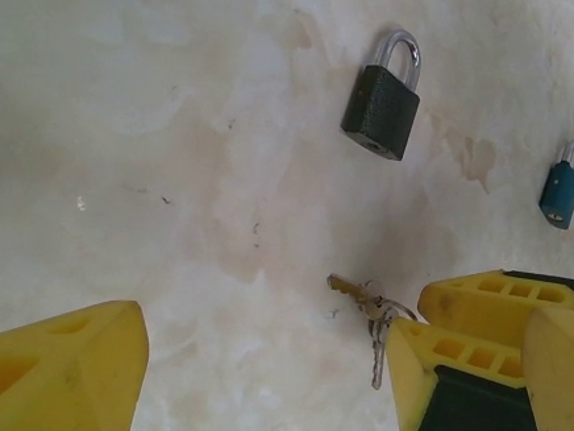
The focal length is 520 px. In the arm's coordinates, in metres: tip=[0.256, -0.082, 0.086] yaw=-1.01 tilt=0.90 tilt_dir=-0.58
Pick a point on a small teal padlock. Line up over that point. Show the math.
Small teal padlock: pixel (561, 190)
Where the gripper would land: (131, 243)
Error right in the image ~ 0.300 m
Error up in the image ~ -0.029 m (measured parallel to the ground, though from here the point appears above the landing spot)
Image right, in the arm's axes = (cos(yaw), sin(yaw)) = (cos(-1.01), sin(-1.01)) = (0.532, -0.847)
Image up, in the arm's axes = (-sin(yaw), cos(yaw)) = (0.847, 0.532)
Move = error right * image right + error up * image up = 0.300 * (0.532, -0.847) + (-0.029) * (0.847, 0.532) = (0.135, -0.270) m
Target = tip + move = (0.256, -0.082) + (0.135, -0.270) = (0.391, -0.352) m
Distance to move = sqrt(0.135**2 + (-0.270)**2) = 0.302 m
Already lined up (within 0.02 m)? 0.302 >= 0.02, so no
